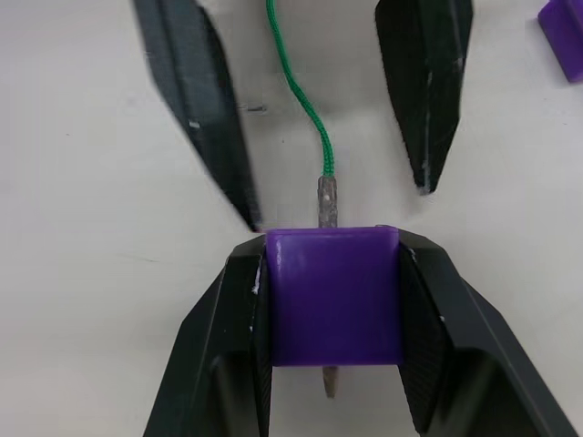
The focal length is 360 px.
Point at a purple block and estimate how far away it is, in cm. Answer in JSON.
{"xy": [332, 277], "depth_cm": 7.7}
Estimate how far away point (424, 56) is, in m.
0.08
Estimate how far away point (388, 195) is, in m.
0.11
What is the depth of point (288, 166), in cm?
11.0
